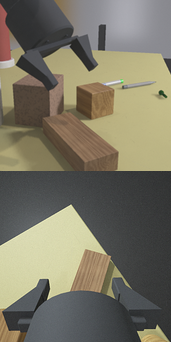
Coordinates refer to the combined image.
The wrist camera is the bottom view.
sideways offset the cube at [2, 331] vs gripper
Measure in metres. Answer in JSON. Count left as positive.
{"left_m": 0.112}
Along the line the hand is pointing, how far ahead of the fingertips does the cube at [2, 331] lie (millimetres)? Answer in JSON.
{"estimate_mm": 11}
